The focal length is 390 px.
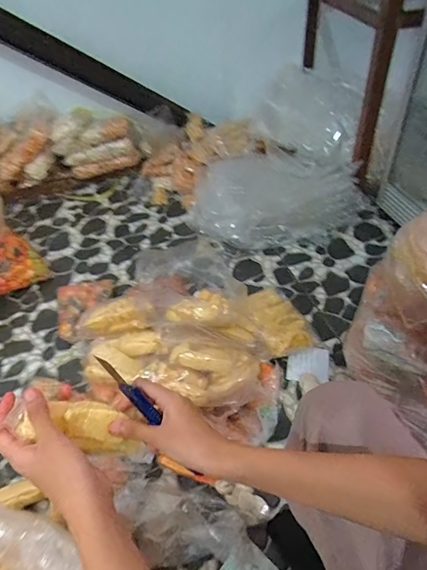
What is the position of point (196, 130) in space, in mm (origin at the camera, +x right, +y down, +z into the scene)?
(-58, -519, 1300)

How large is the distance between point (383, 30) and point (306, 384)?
73.3 cm

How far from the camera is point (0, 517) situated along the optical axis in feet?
1.26

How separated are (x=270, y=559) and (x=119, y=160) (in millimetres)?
1187

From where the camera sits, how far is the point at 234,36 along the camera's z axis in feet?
4.02

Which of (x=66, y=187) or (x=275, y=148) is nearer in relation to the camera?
(x=275, y=148)

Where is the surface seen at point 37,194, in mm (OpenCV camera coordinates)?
(-614, -316, 1355)

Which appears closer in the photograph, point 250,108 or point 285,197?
point 285,197

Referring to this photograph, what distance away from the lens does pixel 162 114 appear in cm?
127.7

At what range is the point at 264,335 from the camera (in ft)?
2.81

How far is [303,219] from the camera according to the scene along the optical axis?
1.10m

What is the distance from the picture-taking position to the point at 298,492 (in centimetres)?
34.4

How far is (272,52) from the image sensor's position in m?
1.10

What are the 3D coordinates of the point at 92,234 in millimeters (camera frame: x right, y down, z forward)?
(-385, -162, 1235)

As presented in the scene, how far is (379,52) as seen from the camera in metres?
0.85

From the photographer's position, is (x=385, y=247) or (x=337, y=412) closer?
(x=337, y=412)

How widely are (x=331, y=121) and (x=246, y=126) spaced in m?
0.27

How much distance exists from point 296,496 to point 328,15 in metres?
1.20

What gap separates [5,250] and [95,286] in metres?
0.26

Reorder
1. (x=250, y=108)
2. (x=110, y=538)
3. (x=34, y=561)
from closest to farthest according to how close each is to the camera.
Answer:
(x=110, y=538), (x=34, y=561), (x=250, y=108)

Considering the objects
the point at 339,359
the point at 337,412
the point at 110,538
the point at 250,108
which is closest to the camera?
the point at 110,538

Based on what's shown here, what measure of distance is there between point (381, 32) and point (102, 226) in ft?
2.95

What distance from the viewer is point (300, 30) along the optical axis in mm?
1013
